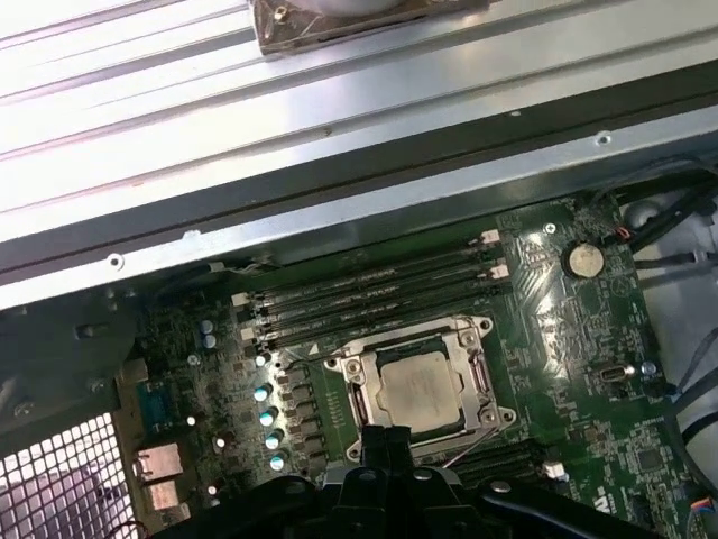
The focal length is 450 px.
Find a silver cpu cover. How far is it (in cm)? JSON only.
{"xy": [420, 376], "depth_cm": 25.8}
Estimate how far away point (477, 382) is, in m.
0.26
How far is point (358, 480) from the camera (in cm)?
11.5
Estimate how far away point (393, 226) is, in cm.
23.1
